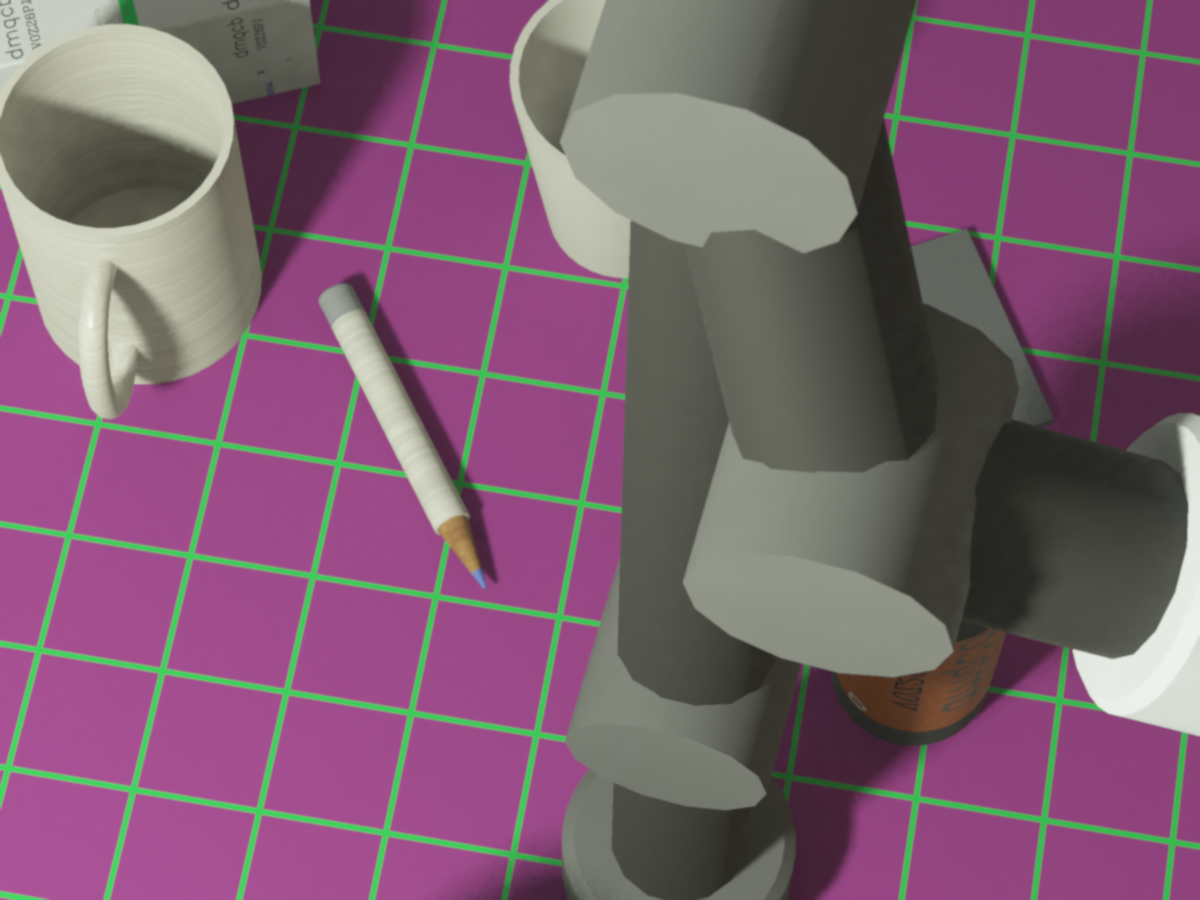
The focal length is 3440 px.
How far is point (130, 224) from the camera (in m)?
1.27
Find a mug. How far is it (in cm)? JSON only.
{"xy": [124, 165], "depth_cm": 125.9}
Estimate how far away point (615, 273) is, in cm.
126.2
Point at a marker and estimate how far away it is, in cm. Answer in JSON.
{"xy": [401, 423], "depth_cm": 122.6}
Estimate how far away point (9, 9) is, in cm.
123.9
